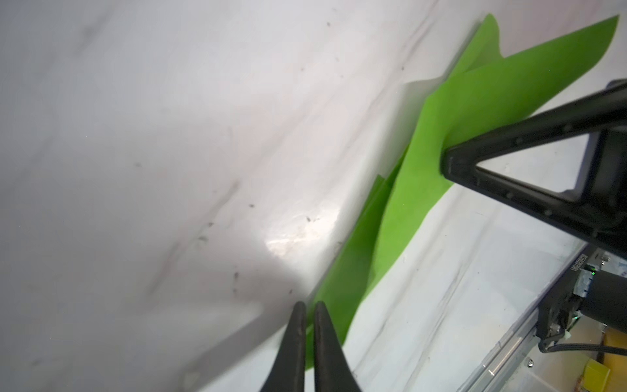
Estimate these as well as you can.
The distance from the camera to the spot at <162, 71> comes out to 0.062 m.
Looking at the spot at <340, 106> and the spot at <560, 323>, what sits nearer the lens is the spot at <340, 106>.
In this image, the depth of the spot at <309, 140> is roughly 0.087 m.
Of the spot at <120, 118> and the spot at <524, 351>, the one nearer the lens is the spot at <120, 118>.
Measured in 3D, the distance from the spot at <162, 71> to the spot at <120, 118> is 0.017 m.
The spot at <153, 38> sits 0.060 m from the camera.
